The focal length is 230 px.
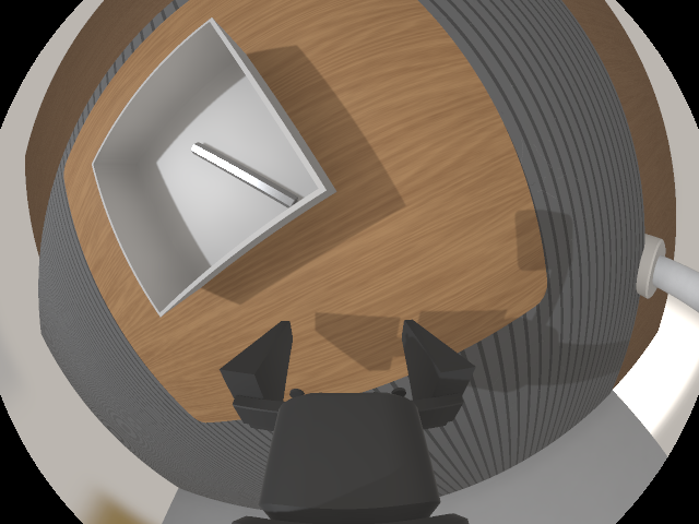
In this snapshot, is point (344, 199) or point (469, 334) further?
point (469, 334)

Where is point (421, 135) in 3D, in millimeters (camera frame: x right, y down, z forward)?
(41, -73, 117)

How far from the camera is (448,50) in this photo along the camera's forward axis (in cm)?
9.7

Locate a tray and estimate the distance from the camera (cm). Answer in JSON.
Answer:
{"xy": [186, 192], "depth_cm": 12.6}

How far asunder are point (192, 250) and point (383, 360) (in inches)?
6.29

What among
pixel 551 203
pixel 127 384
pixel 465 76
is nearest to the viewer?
pixel 465 76

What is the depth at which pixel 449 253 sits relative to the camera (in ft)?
0.448

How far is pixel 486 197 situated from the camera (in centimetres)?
12.5

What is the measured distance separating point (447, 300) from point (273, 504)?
14.6 centimetres

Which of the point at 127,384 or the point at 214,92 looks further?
the point at 127,384

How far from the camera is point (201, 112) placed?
110mm

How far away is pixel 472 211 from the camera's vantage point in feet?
0.420

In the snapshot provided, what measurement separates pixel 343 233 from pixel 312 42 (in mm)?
129

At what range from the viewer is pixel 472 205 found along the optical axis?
0.127 metres

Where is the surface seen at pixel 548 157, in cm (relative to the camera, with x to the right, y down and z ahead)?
(14.8, -7.8, 11.5)

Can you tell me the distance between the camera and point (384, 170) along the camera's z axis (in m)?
0.124

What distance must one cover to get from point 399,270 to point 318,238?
0.173 feet

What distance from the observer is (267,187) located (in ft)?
0.387
